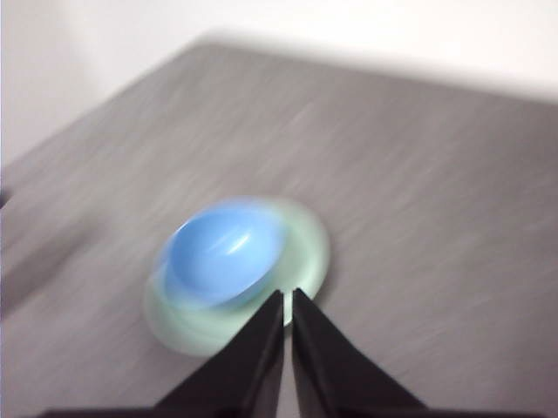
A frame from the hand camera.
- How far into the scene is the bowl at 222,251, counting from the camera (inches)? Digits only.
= 19.7
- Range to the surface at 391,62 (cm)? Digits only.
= 76.2
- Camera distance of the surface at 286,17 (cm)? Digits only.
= 82.6
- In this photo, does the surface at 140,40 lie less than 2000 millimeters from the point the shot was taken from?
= yep
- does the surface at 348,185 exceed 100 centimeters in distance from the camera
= nope
